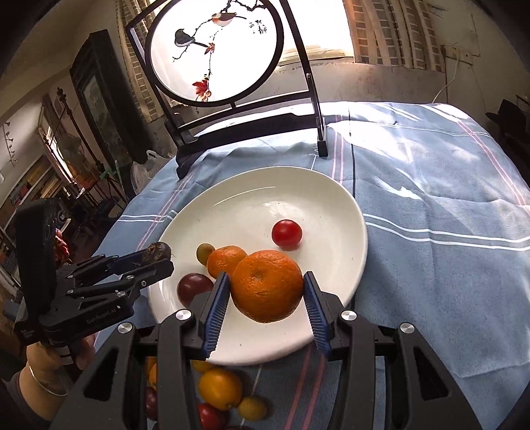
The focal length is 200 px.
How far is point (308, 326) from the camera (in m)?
0.138
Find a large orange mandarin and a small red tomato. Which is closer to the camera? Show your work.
Large orange mandarin: pixel (267, 285), depth ≈ 10.7 cm
Small red tomato: pixel (286, 233), depth ≈ 20.6 cm
Comparison: 10.7 < 20.6
Closer: large orange mandarin
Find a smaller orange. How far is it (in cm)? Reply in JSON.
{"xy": [225, 260], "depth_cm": 19.3}
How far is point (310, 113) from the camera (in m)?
0.364
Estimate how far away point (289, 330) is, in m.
0.153
